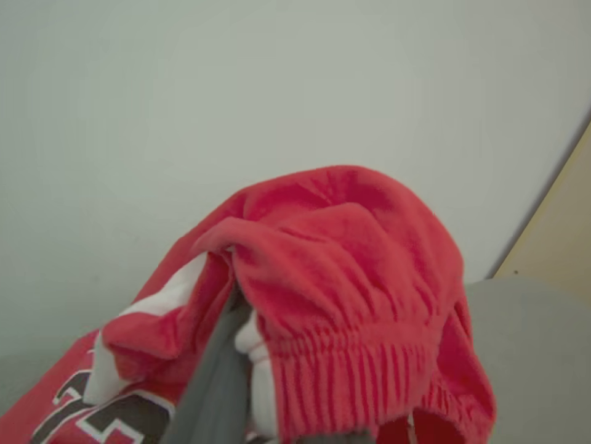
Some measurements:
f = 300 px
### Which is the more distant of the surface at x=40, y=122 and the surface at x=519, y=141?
surface at x=519, y=141

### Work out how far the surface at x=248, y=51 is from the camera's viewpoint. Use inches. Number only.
15

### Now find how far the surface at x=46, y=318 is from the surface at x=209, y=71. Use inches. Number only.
17

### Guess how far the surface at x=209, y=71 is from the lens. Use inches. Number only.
15

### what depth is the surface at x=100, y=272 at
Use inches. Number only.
17

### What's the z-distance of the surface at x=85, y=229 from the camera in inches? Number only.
15

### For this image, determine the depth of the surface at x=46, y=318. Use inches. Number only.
16

